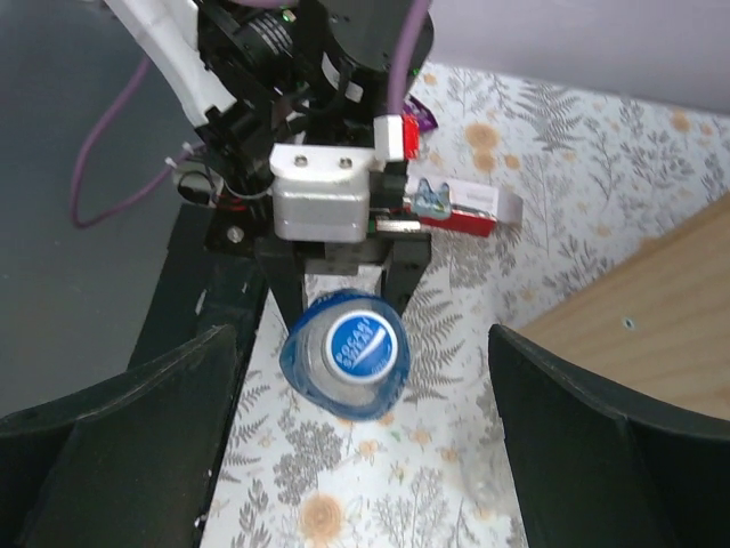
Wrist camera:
What is the camera-frame offset (left/right, up/down, forward/back) of the label seen at (354,94) relative to the red toothpaste box seen at (449,204)? In cm, please. -> 10.5cm left / 1.2cm up / 28.7cm back
Picture-wise, does getting the blue cap seen at (361,343) to the red toothpaste box seen at (449,204) require moving it down or up? -> up
Compared with the red toothpaste box seen at (449,204), is the blue cap seen at (361,343) closer to the camera or farther from it? -> closer
